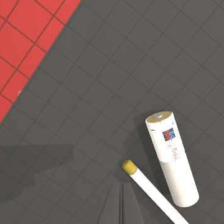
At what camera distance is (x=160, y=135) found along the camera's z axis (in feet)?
0.490

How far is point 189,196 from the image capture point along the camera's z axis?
161 millimetres

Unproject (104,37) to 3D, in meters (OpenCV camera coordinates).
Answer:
(-0.005, -0.046, 0.151)

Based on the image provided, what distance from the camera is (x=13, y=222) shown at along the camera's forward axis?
19.7 centimetres

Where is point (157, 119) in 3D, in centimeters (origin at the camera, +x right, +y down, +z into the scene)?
(2.9, 0.5, 15.1)

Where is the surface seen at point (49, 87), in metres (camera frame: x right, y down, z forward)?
(-0.041, -0.016, 0.163)

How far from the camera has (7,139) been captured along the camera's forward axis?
0.176 m

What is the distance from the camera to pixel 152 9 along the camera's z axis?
145mm

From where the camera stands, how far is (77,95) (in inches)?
6.44

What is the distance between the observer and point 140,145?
17.1cm

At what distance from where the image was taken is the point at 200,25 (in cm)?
14.6
